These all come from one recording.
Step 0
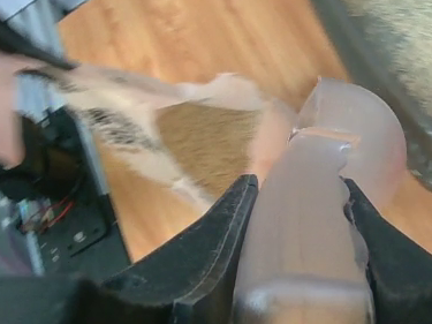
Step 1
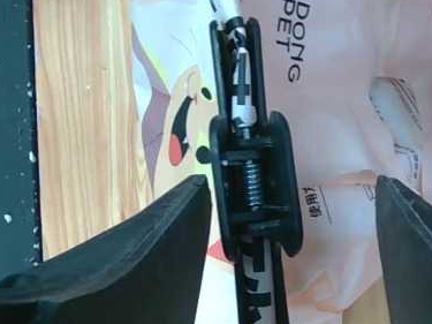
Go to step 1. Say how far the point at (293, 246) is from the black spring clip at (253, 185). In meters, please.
Approx. 0.020 m.
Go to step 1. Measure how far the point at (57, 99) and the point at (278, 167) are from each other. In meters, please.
Approx. 0.248 m.
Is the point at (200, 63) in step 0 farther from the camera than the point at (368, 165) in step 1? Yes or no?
Yes.
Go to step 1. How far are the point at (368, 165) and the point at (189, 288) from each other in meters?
Approx. 0.093 m.
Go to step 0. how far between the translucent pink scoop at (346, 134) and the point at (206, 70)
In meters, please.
Approx. 0.474 m.
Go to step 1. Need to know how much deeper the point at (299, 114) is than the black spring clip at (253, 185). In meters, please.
Approx. 0.054 m.
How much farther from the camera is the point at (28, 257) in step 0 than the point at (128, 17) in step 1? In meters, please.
0.351 m.
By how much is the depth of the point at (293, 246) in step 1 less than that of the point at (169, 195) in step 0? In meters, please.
0.476 m.
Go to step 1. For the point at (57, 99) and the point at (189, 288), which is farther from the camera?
The point at (57, 99).
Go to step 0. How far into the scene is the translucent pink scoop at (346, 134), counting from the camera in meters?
Approx. 0.172 m.
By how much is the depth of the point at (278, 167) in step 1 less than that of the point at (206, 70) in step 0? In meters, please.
0.496 m.
